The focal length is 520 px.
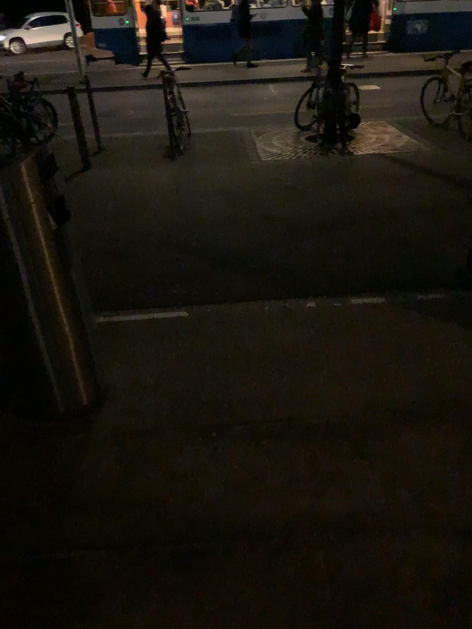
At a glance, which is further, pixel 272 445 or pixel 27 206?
pixel 272 445

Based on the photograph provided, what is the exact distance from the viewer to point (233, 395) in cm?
218

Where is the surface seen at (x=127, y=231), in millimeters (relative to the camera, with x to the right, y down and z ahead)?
(-905, -648, 4395)

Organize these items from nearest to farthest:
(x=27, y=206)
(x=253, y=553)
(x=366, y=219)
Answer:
1. (x=253, y=553)
2. (x=27, y=206)
3. (x=366, y=219)

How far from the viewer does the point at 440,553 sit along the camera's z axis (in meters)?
1.52

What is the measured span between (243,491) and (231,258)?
7.53 ft

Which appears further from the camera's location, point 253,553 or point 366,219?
point 366,219

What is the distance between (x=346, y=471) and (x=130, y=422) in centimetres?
86

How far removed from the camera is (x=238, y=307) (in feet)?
9.29

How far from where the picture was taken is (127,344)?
259 centimetres

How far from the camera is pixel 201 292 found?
336 centimetres

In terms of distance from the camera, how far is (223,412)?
2.09 meters

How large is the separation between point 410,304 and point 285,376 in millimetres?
920

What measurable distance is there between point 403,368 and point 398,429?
15.5 inches

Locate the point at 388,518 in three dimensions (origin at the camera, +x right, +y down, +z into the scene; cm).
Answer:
(48, 66, 163)

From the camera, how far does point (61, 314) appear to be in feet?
6.31

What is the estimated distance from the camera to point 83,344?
206cm

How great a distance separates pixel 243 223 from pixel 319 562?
3.24 m

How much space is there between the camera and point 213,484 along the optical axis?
1.78m

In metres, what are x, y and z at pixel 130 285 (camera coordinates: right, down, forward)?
(-0.71, -0.15, 3.52)

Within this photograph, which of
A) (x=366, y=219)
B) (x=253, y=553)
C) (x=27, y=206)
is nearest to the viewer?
(x=253, y=553)

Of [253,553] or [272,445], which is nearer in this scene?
[253,553]

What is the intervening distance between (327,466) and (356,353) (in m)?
0.71
